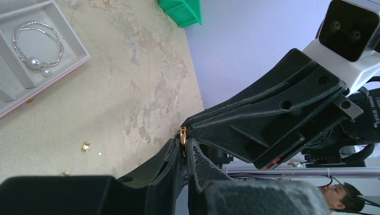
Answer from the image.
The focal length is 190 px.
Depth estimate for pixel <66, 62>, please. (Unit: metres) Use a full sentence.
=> The distance from the camera to pixel <66, 62> is 0.297 m.
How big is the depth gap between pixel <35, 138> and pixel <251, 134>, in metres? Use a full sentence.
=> Along the optical axis, pixel <35, 138> is offset behind pixel <251, 134> by 0.087 m.
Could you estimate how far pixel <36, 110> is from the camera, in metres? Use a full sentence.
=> The camera's distance to pixel <36, 110> comes out to 0.258 m.
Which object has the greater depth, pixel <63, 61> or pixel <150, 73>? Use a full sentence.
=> Of the pair pixel <63, 61> and pixel <150, 73>, the one farther out is pixel <150, 73>.
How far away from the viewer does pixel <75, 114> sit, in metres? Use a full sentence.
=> Relative to the camera, pixel <75, 114> sits at a depth of 0.307 m.
